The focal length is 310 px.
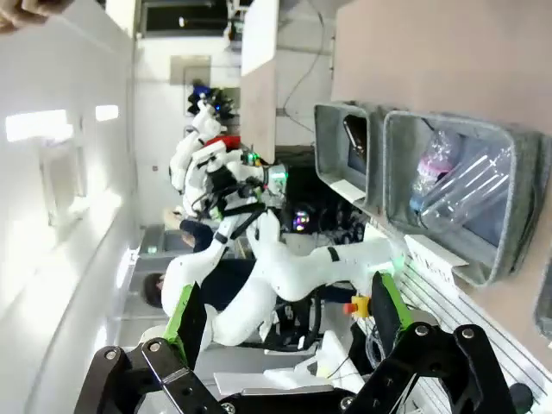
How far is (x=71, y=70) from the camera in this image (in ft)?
8.79

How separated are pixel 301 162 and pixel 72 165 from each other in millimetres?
2394

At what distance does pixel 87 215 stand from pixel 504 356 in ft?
12.01

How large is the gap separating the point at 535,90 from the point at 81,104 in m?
3.91

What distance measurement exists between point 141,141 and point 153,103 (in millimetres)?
685

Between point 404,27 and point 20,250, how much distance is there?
262.0 centimetres

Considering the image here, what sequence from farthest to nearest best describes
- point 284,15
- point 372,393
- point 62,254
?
point 62,254
point 284,15
point 372,393

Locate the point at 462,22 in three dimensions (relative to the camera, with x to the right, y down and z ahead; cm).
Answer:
(33.4, -34.1, 41.9)

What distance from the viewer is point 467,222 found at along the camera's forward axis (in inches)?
19.02

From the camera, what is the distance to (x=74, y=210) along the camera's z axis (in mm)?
2820

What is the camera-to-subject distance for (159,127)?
198.51 inches

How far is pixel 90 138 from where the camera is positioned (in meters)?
3.27

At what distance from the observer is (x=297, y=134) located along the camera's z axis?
2.21 meters

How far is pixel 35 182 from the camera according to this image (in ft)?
6.91

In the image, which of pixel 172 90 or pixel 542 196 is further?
pixel 172 90

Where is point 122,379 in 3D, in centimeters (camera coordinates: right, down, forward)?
(-5.4, 5.9, 9.1)

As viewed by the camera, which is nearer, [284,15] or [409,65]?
[409,65]

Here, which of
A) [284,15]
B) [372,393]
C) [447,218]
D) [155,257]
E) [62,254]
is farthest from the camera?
[155,257]

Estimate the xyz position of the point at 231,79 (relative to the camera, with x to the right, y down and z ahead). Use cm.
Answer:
(-76.3, -227.7, 503.7)

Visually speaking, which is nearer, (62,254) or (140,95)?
(62,254)

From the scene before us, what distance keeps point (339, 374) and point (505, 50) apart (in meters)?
1.11

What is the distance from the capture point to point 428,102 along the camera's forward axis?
0.56 m

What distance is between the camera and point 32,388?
5.015 ft
